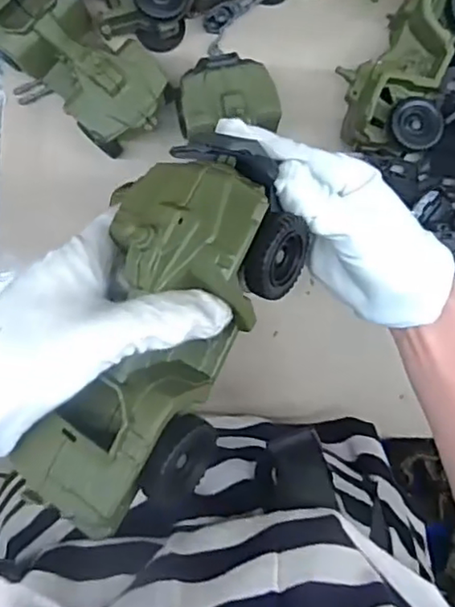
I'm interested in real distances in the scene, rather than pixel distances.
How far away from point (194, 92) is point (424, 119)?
19.0cm

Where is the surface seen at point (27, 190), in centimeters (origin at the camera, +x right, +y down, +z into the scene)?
(-18.1, -10.3, 54.7)

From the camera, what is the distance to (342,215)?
1.090 feet

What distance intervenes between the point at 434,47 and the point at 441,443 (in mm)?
325

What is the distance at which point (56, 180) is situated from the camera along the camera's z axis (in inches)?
21.58

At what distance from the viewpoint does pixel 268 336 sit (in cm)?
57.0

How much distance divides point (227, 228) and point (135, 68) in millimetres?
256

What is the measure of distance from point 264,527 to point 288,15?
46.1 centimetres

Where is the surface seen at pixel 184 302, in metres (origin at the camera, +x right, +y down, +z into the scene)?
(-0.020, -0.001, 0.285)

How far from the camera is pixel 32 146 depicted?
0.542 m

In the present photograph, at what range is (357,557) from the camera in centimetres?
31.1

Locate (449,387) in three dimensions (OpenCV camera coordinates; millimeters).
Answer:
(126, 47, 361)

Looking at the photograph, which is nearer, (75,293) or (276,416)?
(75,293)

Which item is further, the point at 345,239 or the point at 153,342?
the point at 345,239

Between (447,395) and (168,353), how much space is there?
16.4 cm

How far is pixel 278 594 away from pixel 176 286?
0.460ft

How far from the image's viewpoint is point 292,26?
573mm

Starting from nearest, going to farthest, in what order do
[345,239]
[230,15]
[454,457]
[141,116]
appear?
[345,239], [454,457], [141,116], [230,15]

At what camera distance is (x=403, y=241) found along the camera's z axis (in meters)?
0.340

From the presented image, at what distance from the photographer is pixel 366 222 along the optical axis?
0.337 m

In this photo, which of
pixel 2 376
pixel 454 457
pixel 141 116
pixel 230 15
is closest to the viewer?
pixel 2 376

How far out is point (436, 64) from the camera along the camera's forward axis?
51.0 centimetres

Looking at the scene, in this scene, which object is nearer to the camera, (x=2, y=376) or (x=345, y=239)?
(x=2, y=376)
